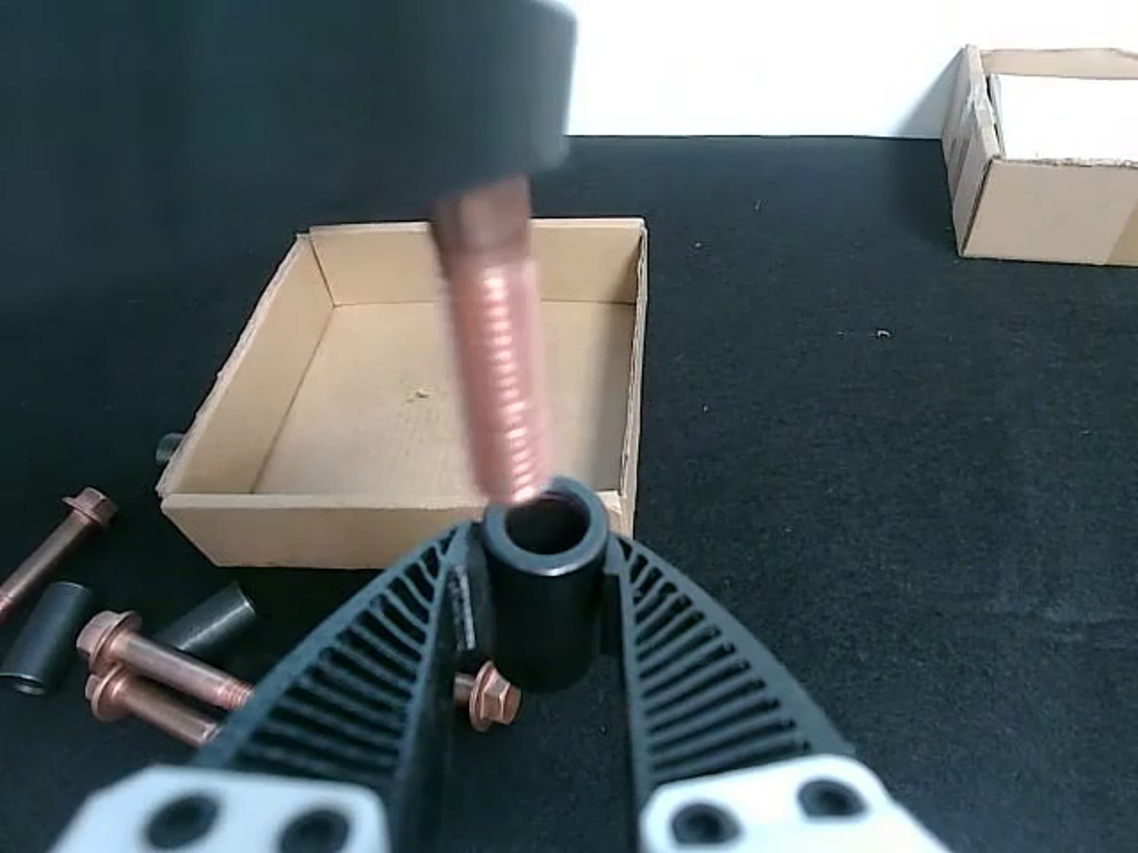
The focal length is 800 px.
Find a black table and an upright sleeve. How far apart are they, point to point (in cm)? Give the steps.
Black table: pixel (854, 446), depth ~ 30.2 cm
Upright sleeve: pixel (543, 622), depth ~ 12.6 cm
Gap across the image ~ 11.0 cm
Depth gap = 30.2 - 12.6 = 17.6 cm
Total distance = sqrt(gap across the image**2 + depth gap**2) = sqrt(11.0**2 + 17.6**2) = 20.8 cm
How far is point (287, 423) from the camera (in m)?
0.336
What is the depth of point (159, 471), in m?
0.326
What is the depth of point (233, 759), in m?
0.081
